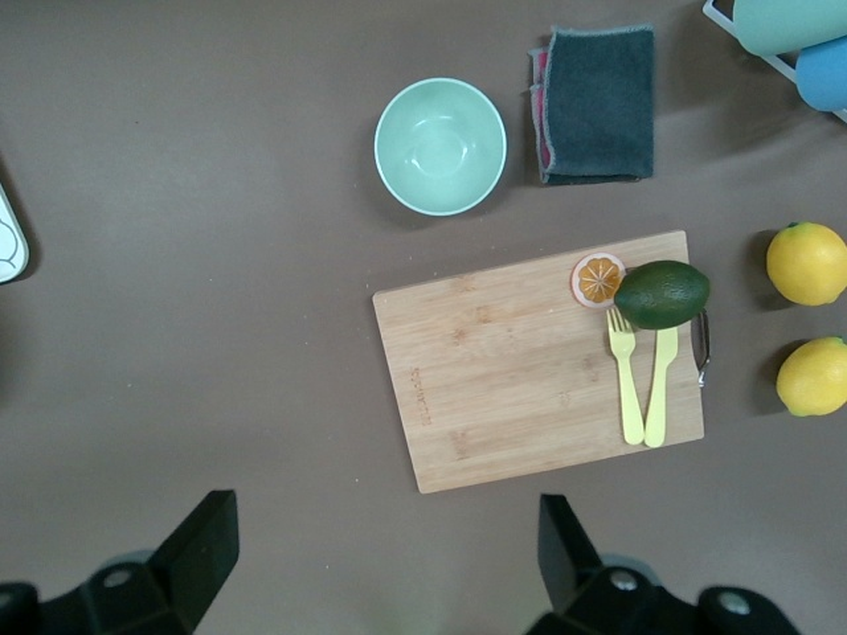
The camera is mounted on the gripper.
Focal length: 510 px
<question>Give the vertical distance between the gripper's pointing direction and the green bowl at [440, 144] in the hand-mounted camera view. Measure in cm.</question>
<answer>up: 19.1 centimetres</answer>
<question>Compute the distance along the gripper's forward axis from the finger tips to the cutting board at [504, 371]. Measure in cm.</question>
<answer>approx. 38.8 centimetres</answer>
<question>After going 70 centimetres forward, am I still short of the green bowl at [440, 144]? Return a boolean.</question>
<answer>false</answer>
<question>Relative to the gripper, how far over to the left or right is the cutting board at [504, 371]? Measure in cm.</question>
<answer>right: 9.9 centimetres</answer>
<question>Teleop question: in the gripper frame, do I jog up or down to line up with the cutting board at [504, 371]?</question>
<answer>down</answer>
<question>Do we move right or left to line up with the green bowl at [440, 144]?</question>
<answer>right</answer>
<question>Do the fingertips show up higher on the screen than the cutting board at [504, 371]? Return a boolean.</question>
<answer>false</answer>
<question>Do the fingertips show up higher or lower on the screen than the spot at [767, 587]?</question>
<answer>higher</answer>
